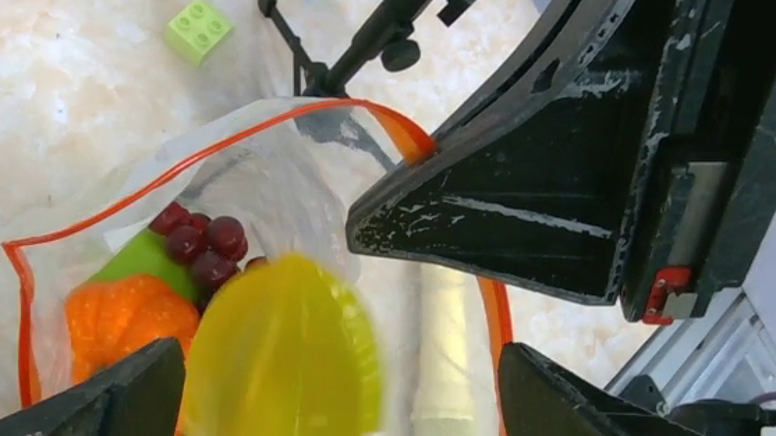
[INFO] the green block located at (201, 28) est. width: 4 cm
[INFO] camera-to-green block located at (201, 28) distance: 43 cm
